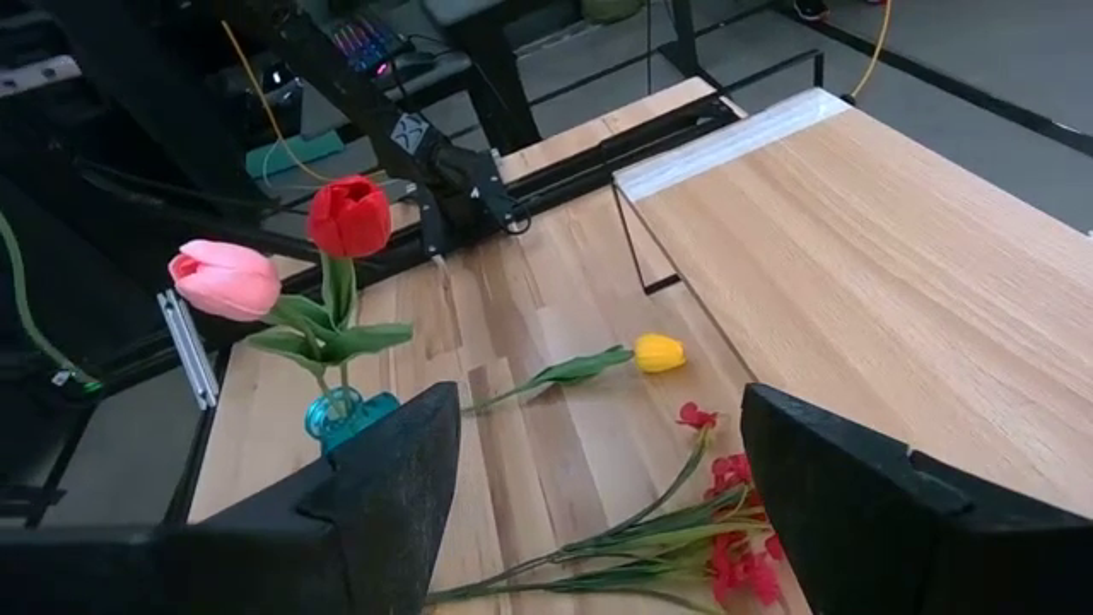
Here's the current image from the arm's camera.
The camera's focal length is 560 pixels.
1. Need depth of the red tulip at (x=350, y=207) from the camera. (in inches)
Roughly 8.5 inches
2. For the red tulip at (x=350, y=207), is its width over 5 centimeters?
No
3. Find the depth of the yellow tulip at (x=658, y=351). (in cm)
Roughly 49.2 centimeters
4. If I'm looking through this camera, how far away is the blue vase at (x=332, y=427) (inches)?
Roughly 16.6 inches
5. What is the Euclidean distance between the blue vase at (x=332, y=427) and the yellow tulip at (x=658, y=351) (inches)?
Roughly 10.9 inches
